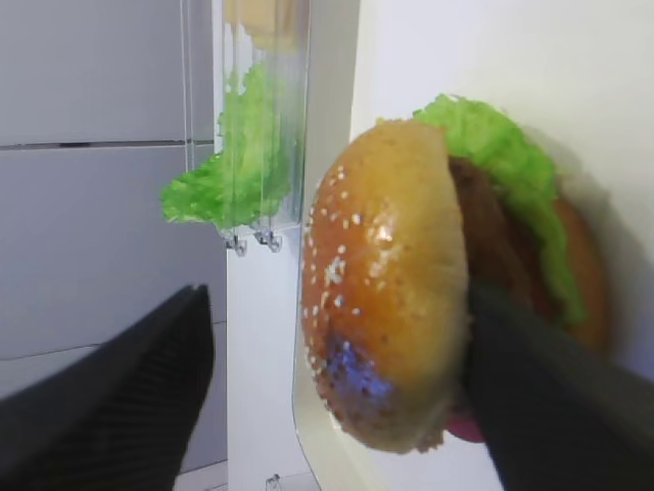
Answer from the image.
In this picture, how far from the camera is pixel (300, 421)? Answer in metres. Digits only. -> 0.368
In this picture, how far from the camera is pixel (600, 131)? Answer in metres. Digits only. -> 0.149
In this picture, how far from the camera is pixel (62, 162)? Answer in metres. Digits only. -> 0.797
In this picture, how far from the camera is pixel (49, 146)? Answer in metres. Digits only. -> 0.782
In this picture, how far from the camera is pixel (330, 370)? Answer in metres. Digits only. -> 0.117
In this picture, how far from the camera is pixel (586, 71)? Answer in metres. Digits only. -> 0.151
